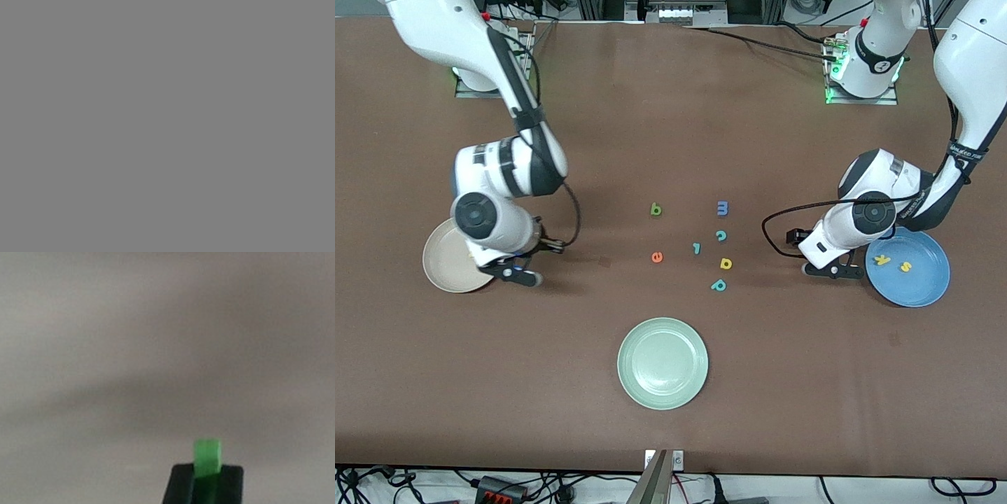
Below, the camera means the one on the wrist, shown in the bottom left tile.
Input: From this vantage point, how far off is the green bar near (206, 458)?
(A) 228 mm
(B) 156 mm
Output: (B)
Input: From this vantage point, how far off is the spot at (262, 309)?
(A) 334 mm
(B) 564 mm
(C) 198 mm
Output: (C)
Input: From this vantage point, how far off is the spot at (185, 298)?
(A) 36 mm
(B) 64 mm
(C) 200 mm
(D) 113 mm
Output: (C)
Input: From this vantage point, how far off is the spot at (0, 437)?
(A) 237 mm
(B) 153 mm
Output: (A)
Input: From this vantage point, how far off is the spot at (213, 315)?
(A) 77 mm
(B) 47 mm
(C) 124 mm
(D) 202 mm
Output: (D)
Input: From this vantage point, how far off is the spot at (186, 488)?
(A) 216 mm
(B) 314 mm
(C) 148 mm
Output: (C)
